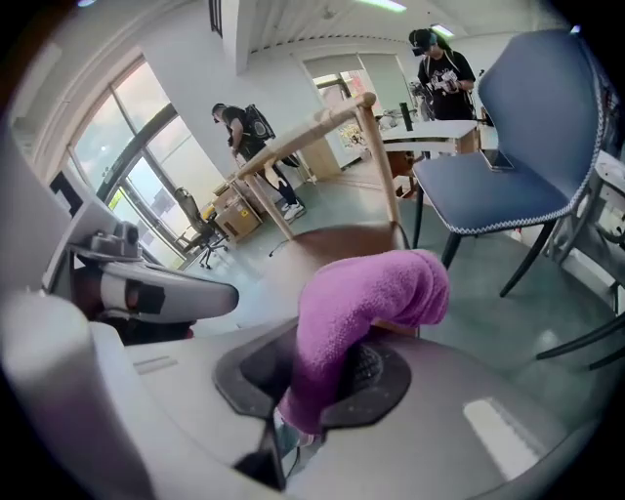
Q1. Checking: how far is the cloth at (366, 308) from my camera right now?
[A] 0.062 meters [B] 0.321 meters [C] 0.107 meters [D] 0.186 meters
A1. A

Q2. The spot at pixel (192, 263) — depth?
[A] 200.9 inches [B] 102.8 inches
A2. B

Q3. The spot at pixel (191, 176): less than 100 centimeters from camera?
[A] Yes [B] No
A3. B

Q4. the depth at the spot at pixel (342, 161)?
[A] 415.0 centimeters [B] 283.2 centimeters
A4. B

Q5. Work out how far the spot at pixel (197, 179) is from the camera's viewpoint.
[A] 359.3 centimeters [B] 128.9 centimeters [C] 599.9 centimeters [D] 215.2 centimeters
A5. D

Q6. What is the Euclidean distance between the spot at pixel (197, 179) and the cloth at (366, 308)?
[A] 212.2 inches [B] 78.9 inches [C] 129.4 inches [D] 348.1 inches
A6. C

